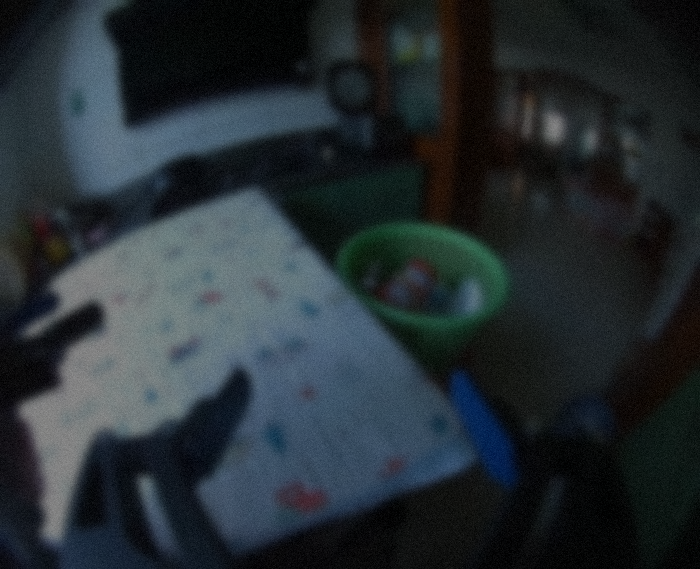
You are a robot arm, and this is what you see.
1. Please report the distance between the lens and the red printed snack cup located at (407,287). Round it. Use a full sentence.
The scene depth at the red printed snack cup located at (407,287) is 15 inches.
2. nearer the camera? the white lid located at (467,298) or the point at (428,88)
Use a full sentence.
Depth-wise, of the white lid located at (467,298) and the point at (428,88), the nearer is the white lid located at (467,298).
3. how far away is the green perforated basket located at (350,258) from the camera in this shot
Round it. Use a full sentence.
The green perforated basket located at (350,258) is at a depth of 18 inches.
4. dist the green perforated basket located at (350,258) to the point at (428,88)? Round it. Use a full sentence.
The 3D distance between the green perforated basket located at (350,258) and the point at (428,88) comes to 41 inches.
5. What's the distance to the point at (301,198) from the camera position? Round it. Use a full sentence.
The distance from the camera to the point at (301,198) is 34 inches.
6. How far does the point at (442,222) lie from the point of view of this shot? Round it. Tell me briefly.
The depth of the point at (442,222) is 46 inches.
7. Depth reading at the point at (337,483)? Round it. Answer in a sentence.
The distance from the camera to the point at (337,483) comes out to 7 inches.
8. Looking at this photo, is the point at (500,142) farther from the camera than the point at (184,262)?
yes
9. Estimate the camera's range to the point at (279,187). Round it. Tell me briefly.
The point at (279,187) is at a depth of 32 inches.
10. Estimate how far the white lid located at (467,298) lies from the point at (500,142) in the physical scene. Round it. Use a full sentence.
Between the point at (500,142) and the white lid located at (467,298), the distance is 210 inches.
